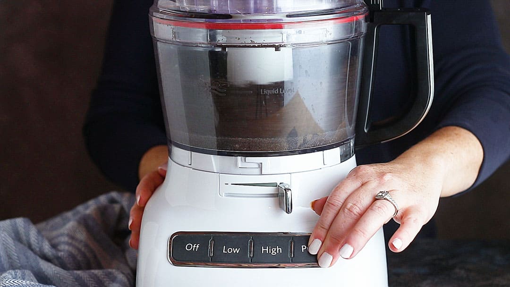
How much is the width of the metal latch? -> That'd be about 1.3cm.
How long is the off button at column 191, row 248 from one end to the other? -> I'd guess 3.5cm.
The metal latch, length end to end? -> I'd guess 2.8cm.
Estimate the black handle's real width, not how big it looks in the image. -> Somewhere near 7.1cm.
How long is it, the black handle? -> Roughly 13.4cm.
